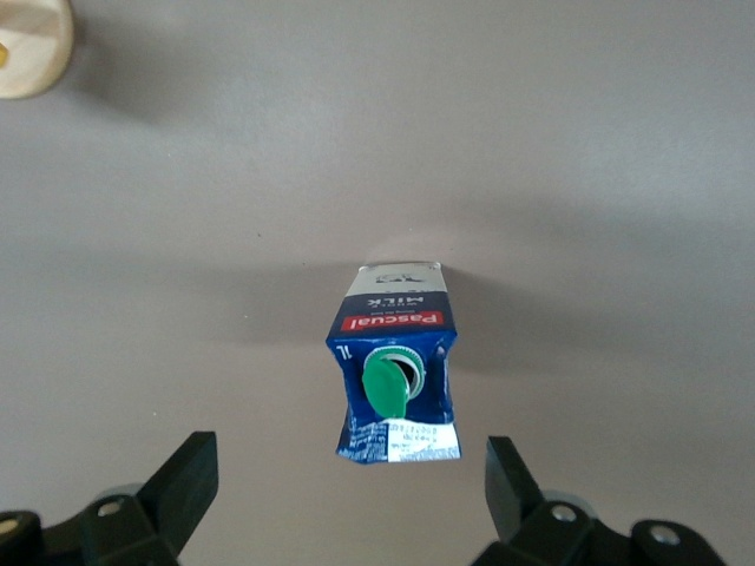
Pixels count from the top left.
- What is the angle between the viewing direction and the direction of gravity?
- 15 deg
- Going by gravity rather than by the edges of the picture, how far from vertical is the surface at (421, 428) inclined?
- 76 deg
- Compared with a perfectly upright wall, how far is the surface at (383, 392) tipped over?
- 65 deg
